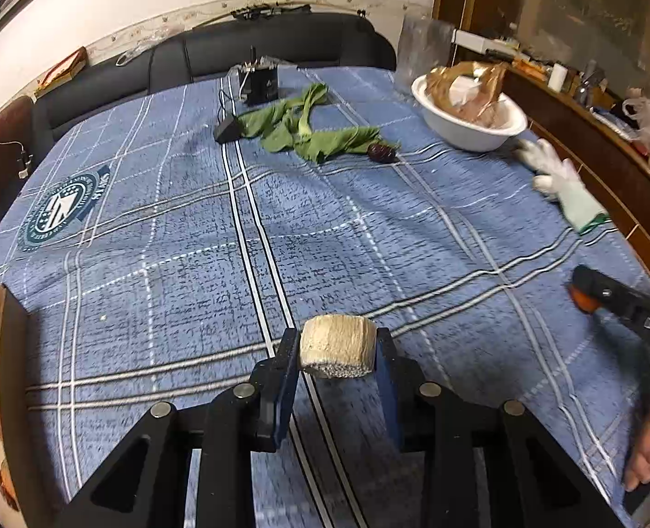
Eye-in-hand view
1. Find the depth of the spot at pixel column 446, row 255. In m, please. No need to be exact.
About 0.18 meters.
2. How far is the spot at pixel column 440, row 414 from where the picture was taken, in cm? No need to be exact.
Depth: 6 centimeters.
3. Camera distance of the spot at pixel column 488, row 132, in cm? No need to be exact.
23 centimeters or so.
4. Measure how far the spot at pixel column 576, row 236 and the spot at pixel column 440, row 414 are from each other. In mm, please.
approx 265 millimeters
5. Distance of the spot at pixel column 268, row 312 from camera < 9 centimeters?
no
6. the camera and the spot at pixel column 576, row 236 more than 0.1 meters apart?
yes
